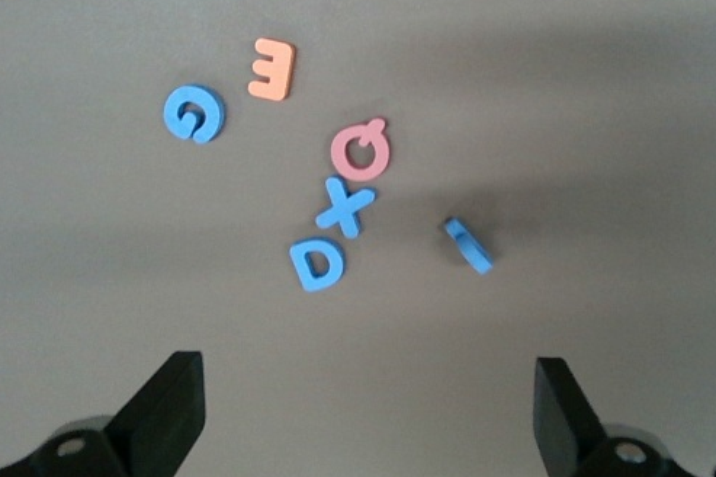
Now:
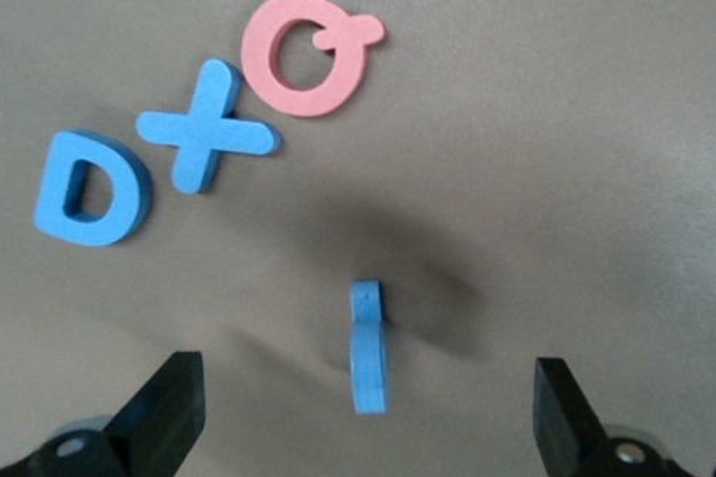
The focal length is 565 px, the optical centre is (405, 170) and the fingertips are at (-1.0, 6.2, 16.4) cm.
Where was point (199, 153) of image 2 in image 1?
[348, 218]
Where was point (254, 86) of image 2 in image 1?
[350, 177]
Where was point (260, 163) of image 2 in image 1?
[374, 205]
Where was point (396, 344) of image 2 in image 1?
[481, 237]
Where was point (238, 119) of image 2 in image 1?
[354, 194]
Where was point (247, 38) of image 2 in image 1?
[334, 161]
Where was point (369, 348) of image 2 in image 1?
[469, 245]
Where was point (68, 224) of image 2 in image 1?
[318, 281]
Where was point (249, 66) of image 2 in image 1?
[342, 171]
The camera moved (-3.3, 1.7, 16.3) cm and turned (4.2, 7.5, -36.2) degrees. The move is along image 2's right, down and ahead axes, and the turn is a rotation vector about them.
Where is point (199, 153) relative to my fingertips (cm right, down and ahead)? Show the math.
Match in image 1: (348, 218)
Lens distortion: small
Without the rotation = (348, 218) rotated by (-4.2, -7.5, 36.2) degrees = (245, 191)
Shift in x = 245 − 199 = 46 px
Pixels from centre = 245 − 405 = -160 px
Depth = (focal length × move right − pixels from centre × move ahead) / shift = (565 × (-3.3) − (-160) × 16.3) / 46 = (-1864.5 − (-2608)) / 46 = 743.5 / 46 = 16.2 cm
Right of the camera = (x − centre x) × depth / focal length = (199 − 405) × 16.2 / 565 = -5.9 cm
Down from the camera = (y − centre y) × depth / focal length = (153 − 170) × 16.2 / 565 = -0.5 cm
From the fingertips = (right, down, depth) − fingertips = (-5.9, -0.5, 16.2) − (-1.0, 6.2, 16.4) = (-4.9, -6.7, -0.2) cm
Would closing now pinch that exact spot? no
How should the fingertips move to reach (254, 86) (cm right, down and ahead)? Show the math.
Match in image 1: (350, 177)
Lens distortion: small
Without the rotation = (350, 177) rotated by (-4.2, -7.5, 36.2) degrees = (273, 159)
Shift in y = 159 − 86 = 73 px
Pixels from centre = 159 − 170 = -11 px
Depth = (focal length × move down − pixels from centre × move ahead) / shift = (565 × 1.7 − (-11) × 16.3) / 73 = (960.5 − (-179.3)) / 73 = 1139.8 / 73 = 15.6 cm
Right of the camera = (x − centre x) × depth / focal length = (254 − 405) × 15.6 / 565 = -4.2 cm
Down from the camera = (y − centre y) × depth / focal length = (86 − 170) × 15.6 / 565 = -2.3 cm
From the fingertips = (right, down, depth) − fingertips = (-4.2, -2.3, 15.6) − (-1.0, 6.2, 16.4) = (-3.2, -8.5, -0.8) cm
Would closing now pinch that exact spot? no
